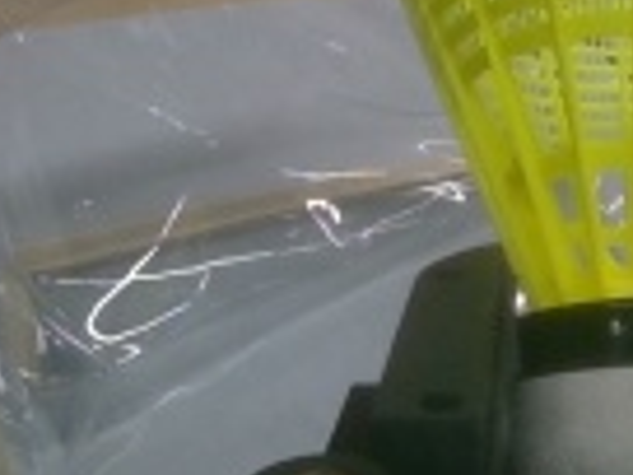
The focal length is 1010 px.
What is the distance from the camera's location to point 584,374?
0.287 ft

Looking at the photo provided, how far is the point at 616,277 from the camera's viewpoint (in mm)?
91

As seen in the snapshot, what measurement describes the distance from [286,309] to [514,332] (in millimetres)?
262

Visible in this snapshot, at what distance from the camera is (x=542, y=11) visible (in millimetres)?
91

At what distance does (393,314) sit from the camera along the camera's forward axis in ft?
1.148

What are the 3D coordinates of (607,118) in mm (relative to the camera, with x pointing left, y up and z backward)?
(-27, 11, -91)

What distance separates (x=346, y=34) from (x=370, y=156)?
58 mm

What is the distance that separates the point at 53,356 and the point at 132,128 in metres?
0.090

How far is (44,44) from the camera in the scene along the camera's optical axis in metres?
0.406

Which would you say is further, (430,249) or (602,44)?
(430,249)

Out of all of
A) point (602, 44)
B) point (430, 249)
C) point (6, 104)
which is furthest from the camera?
point (6, 104)

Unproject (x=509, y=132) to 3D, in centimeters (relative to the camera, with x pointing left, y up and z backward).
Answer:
(-1.8, 1.0, -9.5)

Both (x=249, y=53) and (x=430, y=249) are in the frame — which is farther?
(x=249, y=53)

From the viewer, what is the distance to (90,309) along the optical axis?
0.352 meters

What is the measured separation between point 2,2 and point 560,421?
23.0 centimetres

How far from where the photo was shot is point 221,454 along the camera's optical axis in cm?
33.3

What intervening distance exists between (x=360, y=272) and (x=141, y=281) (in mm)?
72

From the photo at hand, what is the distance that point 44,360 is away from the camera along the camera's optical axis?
0.343 metres

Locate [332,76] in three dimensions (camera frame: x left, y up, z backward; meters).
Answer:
(-0.008, 0.061, -0.396)

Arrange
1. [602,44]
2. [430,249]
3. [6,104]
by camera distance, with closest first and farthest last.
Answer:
[602,44]
[430,249]
[6,104]

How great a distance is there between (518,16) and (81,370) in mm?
274

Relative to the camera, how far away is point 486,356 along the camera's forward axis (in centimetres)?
8.3

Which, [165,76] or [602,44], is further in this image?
[165,76]
